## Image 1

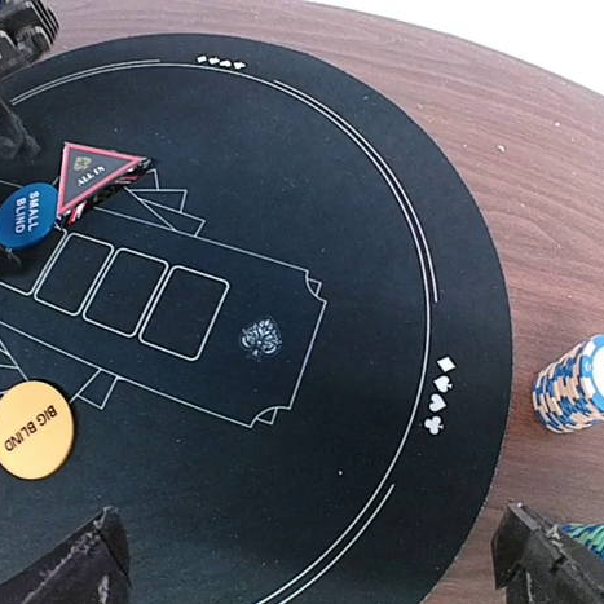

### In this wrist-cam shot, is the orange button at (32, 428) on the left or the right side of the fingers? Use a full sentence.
To line up with the orange button at (32, 428), the gripper must shift left.

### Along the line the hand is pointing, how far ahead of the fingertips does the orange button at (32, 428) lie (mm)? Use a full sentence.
Depth-wise, along the approach, the orange button at (32, 428) lies in front of the fingers by 78 millimetres.

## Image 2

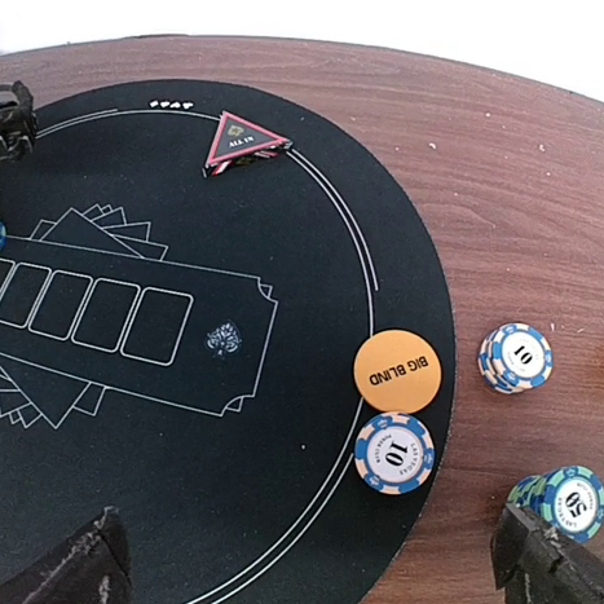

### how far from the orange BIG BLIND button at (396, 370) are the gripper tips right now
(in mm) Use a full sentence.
Distance from the claw tips to the orange BIG BLIND button at (396, 370) is estimated at 151 millimetres.

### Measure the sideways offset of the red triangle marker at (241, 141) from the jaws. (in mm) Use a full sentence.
Laterally, the red triangle marker at (241, 141) lies away from the gripper tips by 53 millimetres to the left.

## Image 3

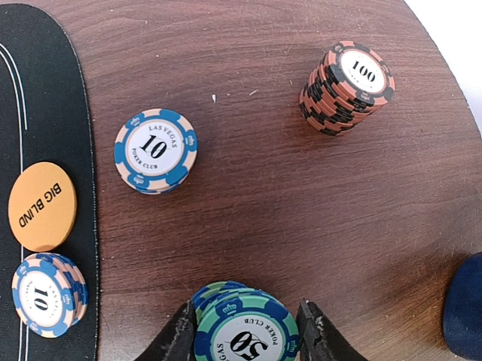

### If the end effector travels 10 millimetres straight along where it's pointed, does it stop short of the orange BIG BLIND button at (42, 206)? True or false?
True.

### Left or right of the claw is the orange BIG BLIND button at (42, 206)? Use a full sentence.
To reach the orange BIG BLIND button at (42, 206), the hand has to go left.

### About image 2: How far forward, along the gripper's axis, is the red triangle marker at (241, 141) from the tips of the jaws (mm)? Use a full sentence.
Along the gripper's pointing direction, the red triangle marker at (241, 141) lies ahead of the fingertips by 267 millimetres.

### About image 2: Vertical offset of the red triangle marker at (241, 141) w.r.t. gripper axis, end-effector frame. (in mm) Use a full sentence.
The up/down move of the end effector in its own frame that lines it up with the red triangle marker at (241, 141) is 76 millimetres up.

